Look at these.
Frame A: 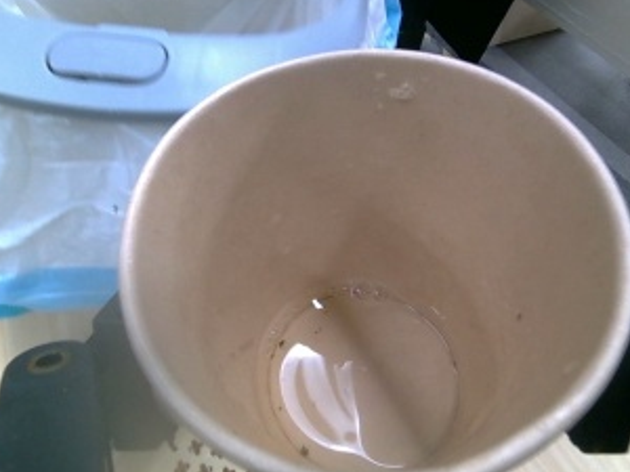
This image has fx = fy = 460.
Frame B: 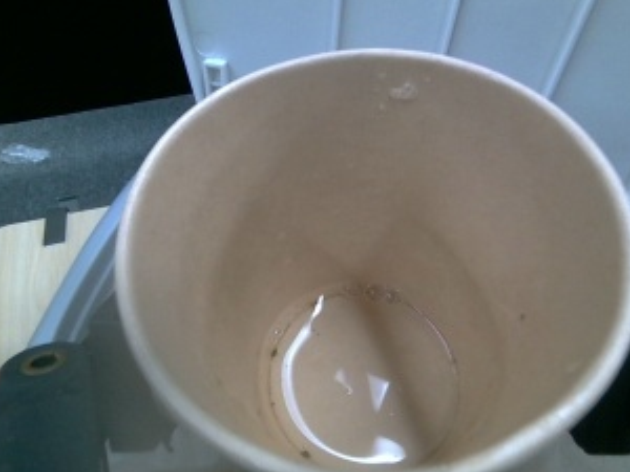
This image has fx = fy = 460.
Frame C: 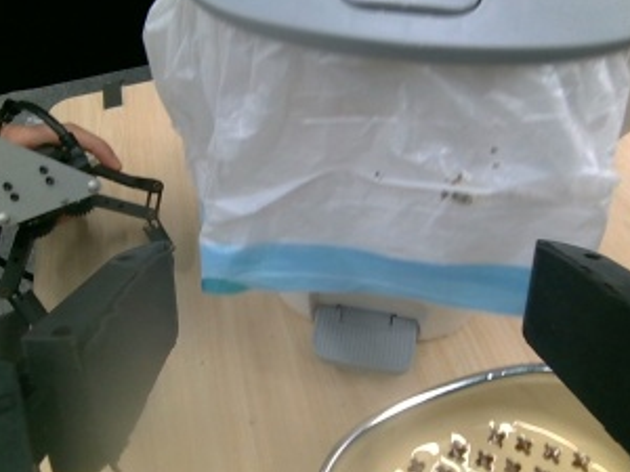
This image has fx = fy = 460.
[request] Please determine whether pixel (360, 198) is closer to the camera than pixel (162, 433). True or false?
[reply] true
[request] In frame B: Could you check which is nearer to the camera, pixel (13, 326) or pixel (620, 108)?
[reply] pixel (620, 108)
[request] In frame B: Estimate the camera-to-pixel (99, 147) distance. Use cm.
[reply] 145.5 centimetres
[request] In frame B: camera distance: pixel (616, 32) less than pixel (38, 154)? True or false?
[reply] true
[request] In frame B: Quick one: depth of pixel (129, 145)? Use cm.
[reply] 145.9 centimetres
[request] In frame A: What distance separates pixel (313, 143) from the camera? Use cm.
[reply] 11.0 centimetres
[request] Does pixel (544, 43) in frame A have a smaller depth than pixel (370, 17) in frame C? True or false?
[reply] false
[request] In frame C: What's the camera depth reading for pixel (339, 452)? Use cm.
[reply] 17.0 centimetres
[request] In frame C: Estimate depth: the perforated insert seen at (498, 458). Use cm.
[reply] 19.0 centimetres
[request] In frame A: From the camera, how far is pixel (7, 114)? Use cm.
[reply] 16.0 centimetres
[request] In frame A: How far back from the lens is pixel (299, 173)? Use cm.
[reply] 11.3 centimetres
